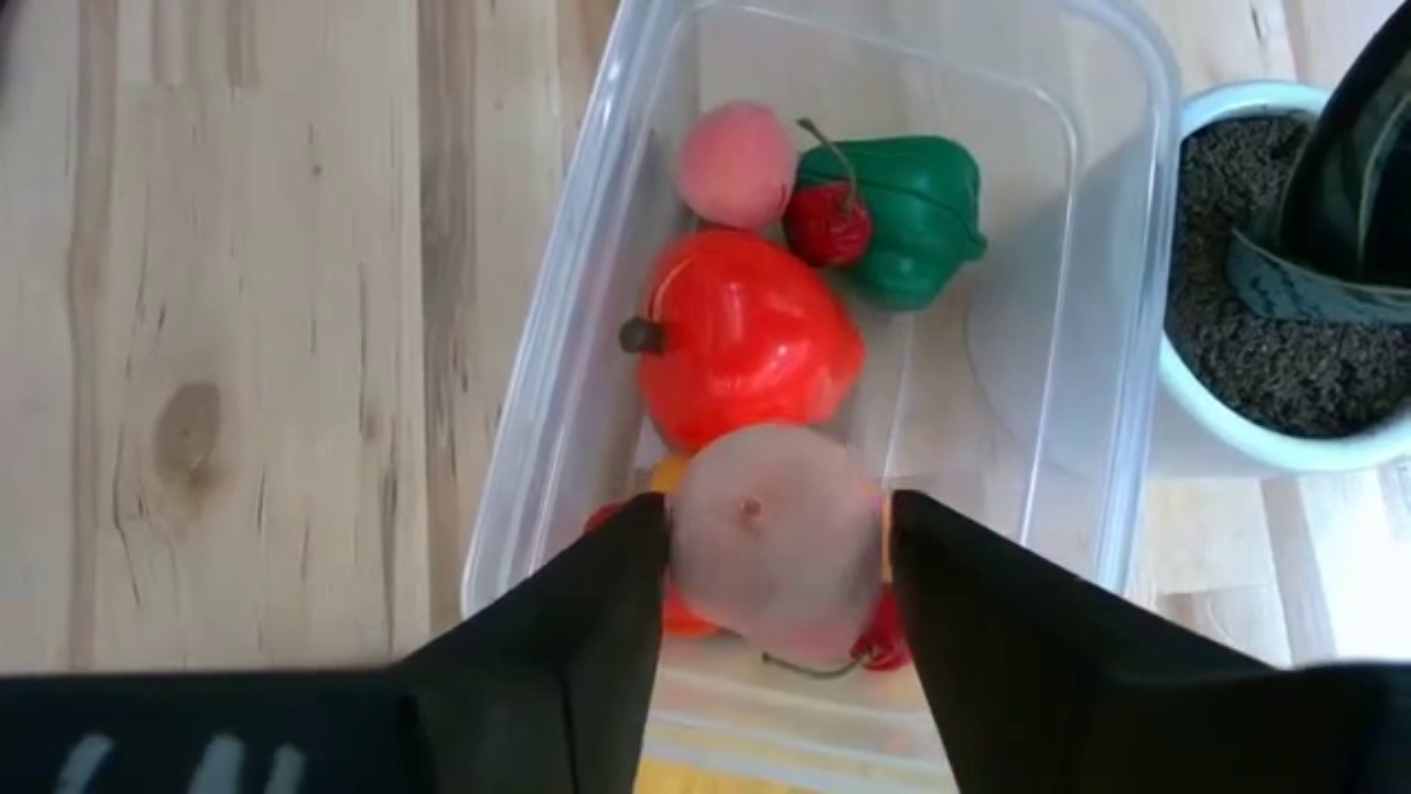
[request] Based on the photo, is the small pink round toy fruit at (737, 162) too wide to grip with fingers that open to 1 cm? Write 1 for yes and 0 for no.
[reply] 1
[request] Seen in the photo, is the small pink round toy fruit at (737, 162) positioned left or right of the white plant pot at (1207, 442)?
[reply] Left
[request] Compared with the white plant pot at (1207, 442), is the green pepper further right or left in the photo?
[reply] Left
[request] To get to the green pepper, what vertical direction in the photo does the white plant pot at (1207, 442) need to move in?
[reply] Up
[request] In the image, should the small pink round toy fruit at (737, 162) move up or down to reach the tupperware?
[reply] Down
